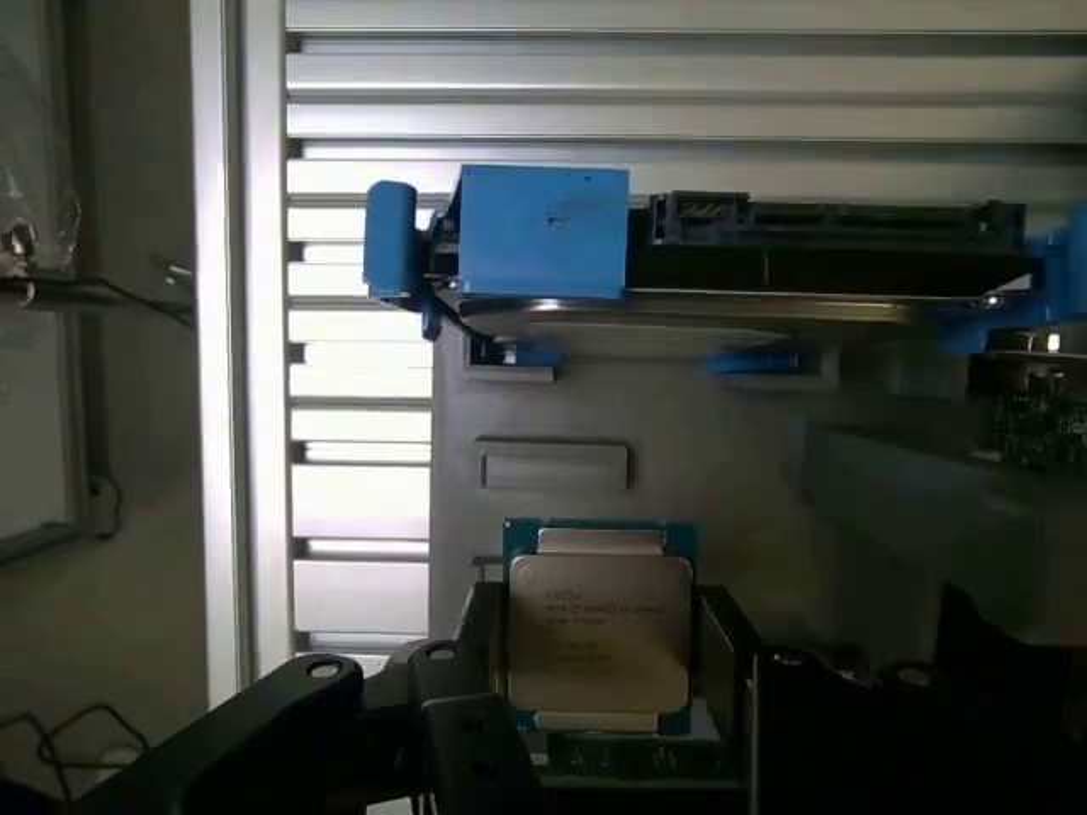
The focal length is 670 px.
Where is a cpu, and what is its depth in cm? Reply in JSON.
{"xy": [598, 632], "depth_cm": 14.0}
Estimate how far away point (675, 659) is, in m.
0.14
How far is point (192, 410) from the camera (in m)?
1.09
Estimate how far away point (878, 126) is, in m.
0.25
